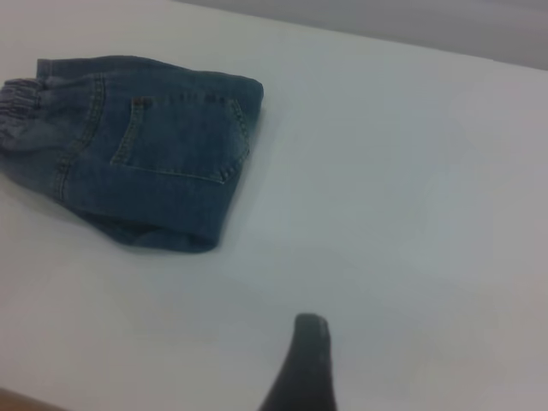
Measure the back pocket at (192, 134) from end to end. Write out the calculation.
Actual span: about 12.1 cm
Edge pixels: (129, 124), (248, 143)
Span in pixels = sqrt((248 - 129)^2 + (143 - 124)^2) = 121 px
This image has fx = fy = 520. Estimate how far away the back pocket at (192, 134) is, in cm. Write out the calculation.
Distance = focal length * actual span / span in pixels = 520 * 12.1 / 121 = 52.0 cm
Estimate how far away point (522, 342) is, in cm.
44.8
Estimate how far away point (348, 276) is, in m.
0.481
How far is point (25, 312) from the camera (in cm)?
45.0
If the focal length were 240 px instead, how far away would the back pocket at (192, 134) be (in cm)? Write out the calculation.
Distance = focal length * actual span / span in pixels = 240 * 12.1 / 121 = 24.0 cm
